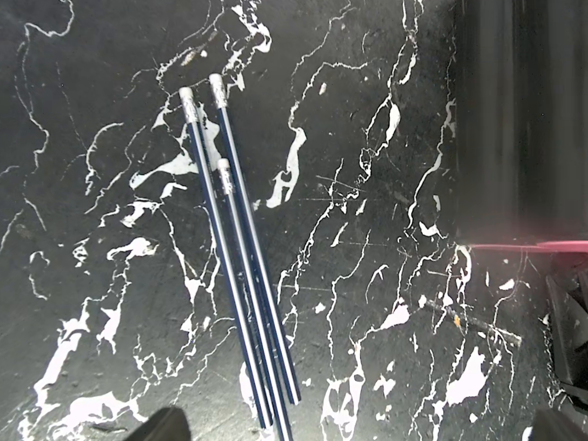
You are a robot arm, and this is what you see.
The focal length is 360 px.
Input: How far away does pixel (518, 122) sit from the point where this was shot in metres?
Output: about 0.186 meters
Input: Report the point-to-point distance between pixel (496, 315) and pixel (189, 356). Use metres.
Output: about 0.213 meters
Input: What distance is pixel (365, 191) from the camera at in metres?
Output: about 0.243 meters
Input: What depth does the camera see pixel (222, 202) at in metres?
Output: about 0.224 meters
Input: Estimate the camera's range to pixel (396, 116). Use metres.
Output: about 0.252 meters
